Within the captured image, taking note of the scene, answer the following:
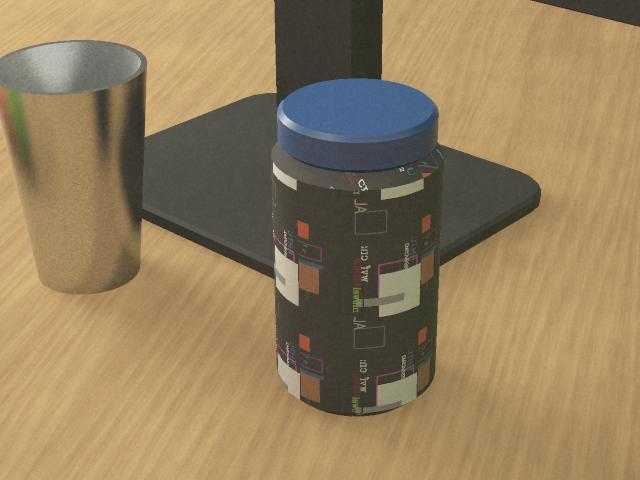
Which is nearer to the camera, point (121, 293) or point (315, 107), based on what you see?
point (315, 107)

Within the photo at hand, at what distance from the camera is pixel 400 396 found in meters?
0.54

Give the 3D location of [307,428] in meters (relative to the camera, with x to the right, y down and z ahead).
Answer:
(-0.005, 0.077, 0.538)

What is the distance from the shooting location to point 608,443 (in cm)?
52.8

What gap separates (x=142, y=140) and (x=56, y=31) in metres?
0.39

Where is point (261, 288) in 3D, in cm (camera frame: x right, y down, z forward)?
(-2.8, 2.4, 63.9)

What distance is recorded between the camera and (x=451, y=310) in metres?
0.62

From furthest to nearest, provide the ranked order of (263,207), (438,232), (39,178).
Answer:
1. (263,207)
2. (39,178)
3. (438,232)

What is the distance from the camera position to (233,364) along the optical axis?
0.58 meters

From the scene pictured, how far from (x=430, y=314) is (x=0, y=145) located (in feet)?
1.19

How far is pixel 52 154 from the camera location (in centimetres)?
59.2

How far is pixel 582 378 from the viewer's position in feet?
1.87

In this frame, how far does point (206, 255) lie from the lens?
66.9 centimetres

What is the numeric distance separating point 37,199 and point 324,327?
16.9 centimetres

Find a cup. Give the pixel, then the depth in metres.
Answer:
(78, 158), 0.594 metres

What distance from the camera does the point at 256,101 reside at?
32.53 inches

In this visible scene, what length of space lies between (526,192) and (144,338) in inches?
9.10

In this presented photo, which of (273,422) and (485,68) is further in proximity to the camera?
(485,68)
